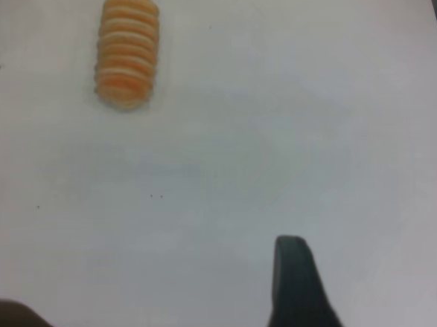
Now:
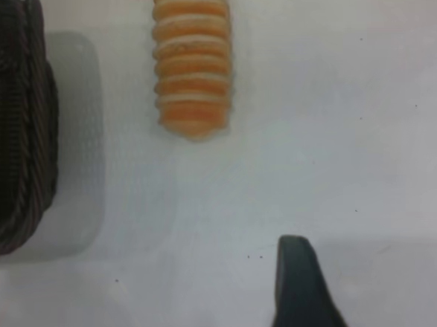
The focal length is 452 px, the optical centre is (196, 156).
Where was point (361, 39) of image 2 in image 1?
[247, 63]
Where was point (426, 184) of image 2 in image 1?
[282, 158]
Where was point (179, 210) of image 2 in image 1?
[101, 160]
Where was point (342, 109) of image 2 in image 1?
[231, 105]
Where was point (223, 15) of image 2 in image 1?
[155, 27]
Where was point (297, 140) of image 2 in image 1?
[197, 121]
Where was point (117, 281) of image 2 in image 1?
[39, 209]
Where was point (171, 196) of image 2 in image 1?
[96, 149]
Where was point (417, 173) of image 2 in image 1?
[276, 151]
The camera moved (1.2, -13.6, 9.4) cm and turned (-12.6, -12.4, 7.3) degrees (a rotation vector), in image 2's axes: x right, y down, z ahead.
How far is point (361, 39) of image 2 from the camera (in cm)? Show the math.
Same point in image 1: (247, 63)
Lens distortion: small
With the camera's turn undone = (247, 63) rotated by (12.6, 12.4, -7.3) degrees = (337, -69)
Parallax in y = -69 - 39 = -108 px
Pixels from centre = -69 - 156 = -225 px
Depth = (focal length * move down - pixels from centre * move ahead) / parallax = (452 * (-13.6) - (-225) * 9.4) / (-108) = (-6147.2 - (-2115)) / (-108) = -4032.2 / (-108) = 37.3 cm
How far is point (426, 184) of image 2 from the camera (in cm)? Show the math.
Same point in image 1: (282, 158)
Lens distortion: small
With the camera's turn undone = (282, 158) rotated by (12.6, 12.4, -7.3) degrees = (386, 35)
Parallax in y = 35 - 184 = -149 px
Pixels from centre = 35 - 156 = -121 px
Depth = (focal length * move down - pixels from centre * move ahead) / parallax = (452 * (-13.6) - (-121) * 9.4) / (-149) = (-6147.2 - (-1137.4)) / (-149) = -5009.8 / (-149) = 33.6 cm
